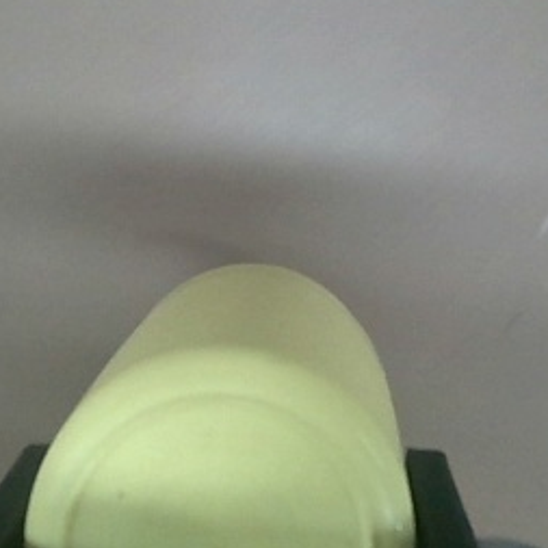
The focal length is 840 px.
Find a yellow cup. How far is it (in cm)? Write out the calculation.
Position in the image: (219, 531)
Edges: (35, 481), (406, 481)
Size in the image = 406 - 35 = 371 px
Physical size ≈ 5.6 cm
Depth = focal length × physical size / size in the image = 840 × 5.6 / 371 = 12.7 cm
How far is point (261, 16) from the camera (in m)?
0.306
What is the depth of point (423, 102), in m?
0.310
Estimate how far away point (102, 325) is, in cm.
31.0
